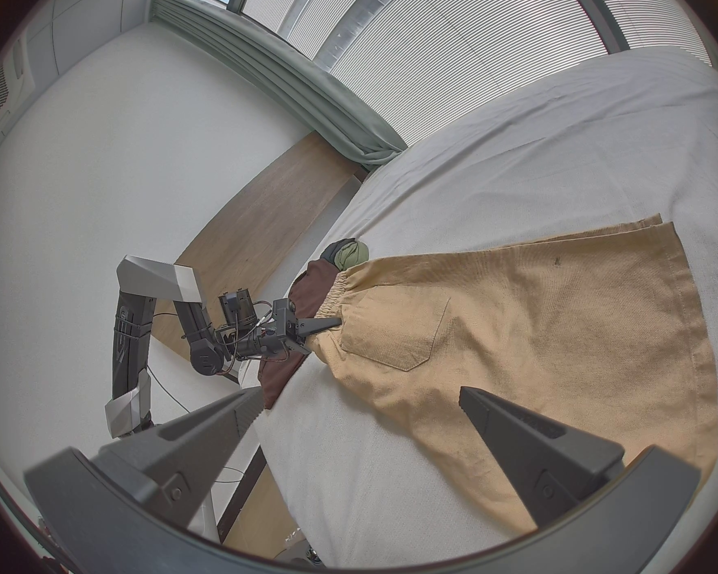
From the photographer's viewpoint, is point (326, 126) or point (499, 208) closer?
point (499, 208)

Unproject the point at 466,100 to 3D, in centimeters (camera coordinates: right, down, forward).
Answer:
(53.8, -93.5, 76.8)

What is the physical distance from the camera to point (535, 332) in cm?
15.8

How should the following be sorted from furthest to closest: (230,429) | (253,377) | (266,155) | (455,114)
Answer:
(266,155) > (455,114) > (253,377) > (230,429)

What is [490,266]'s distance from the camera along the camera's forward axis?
22.4 cm

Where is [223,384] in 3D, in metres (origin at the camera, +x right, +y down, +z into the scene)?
(-0.636, 0.459, 0.839)

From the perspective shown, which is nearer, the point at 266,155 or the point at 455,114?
the point at 455,114

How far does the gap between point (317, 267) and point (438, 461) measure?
21.73 inches

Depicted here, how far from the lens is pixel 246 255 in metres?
0.899

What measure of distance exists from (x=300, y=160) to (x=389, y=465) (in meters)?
1.345

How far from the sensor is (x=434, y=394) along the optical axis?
17.6 cm

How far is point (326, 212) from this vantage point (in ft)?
3.781

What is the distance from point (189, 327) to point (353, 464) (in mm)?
327

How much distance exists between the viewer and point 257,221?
94.2cm

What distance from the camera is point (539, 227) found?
0.212m

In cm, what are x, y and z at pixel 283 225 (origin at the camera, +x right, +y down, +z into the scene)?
(-38.1, -30.8, 101.1)

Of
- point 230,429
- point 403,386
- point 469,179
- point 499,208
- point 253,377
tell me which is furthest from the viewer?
point 253,377

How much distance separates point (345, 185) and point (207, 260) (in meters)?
0.891

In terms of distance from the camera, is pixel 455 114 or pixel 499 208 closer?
pixel 499 208

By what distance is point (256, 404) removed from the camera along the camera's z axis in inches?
3.34

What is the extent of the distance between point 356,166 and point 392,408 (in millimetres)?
1419

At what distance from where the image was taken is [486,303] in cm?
21.1

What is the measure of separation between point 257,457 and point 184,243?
1.153 meters
